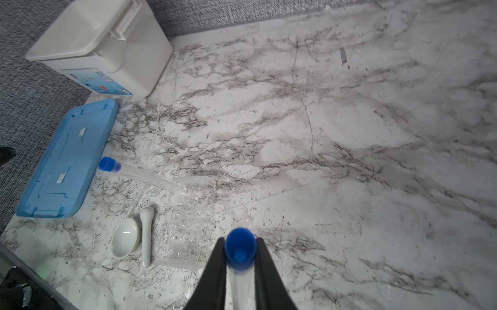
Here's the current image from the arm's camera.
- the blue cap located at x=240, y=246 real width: 0.6 inches.
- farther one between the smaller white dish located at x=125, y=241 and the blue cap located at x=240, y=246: The smaller white dish.
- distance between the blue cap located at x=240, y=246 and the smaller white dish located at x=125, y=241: 13.8 inches.
